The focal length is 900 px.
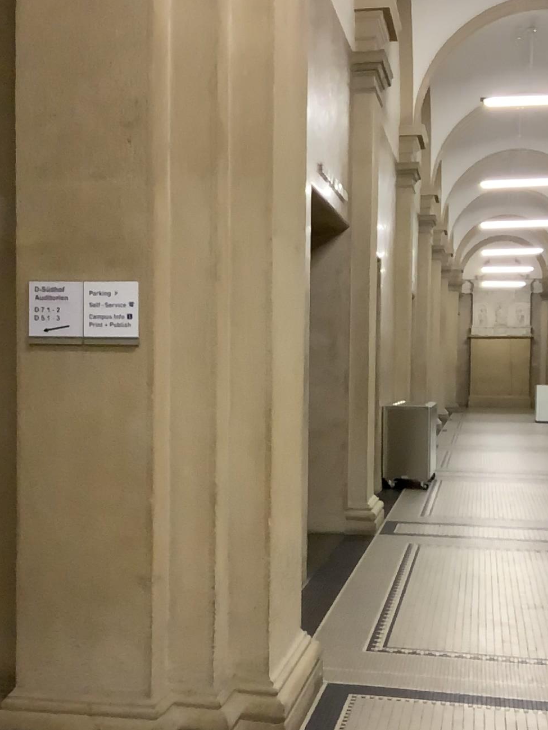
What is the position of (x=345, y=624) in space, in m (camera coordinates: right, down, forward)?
(0.39, 1.42, 4.87)

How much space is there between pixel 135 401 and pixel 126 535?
501 millimetres

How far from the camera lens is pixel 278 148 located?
3553mm

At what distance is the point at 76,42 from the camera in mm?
3356

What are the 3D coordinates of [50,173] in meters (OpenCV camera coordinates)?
(-0.82, -0.70, 3.38)

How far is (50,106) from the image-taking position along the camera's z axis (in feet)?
11.1

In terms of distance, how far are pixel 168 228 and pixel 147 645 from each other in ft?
5.08

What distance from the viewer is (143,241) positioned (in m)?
3.31

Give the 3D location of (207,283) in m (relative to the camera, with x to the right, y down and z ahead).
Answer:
(-0.26, -0.31, 3.45)

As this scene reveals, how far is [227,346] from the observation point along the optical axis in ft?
11.5

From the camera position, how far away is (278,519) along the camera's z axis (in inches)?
141

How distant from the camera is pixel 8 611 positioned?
3.62m

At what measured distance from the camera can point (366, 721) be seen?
371 centimetres

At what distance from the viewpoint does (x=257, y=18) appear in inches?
140
